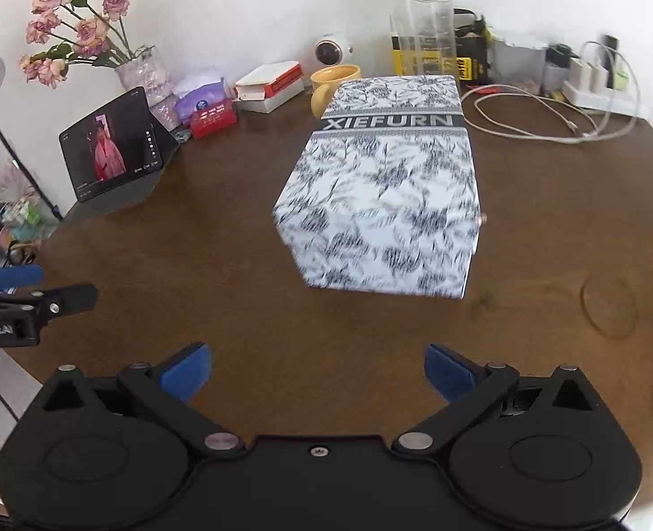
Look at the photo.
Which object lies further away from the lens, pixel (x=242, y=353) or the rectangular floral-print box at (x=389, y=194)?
pixel (x=242, y=353)
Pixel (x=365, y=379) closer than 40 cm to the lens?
yep
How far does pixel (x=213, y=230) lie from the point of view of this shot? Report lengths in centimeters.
around 43.2 cm
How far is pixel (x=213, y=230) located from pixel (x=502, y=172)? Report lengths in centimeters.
around 39.8 cm
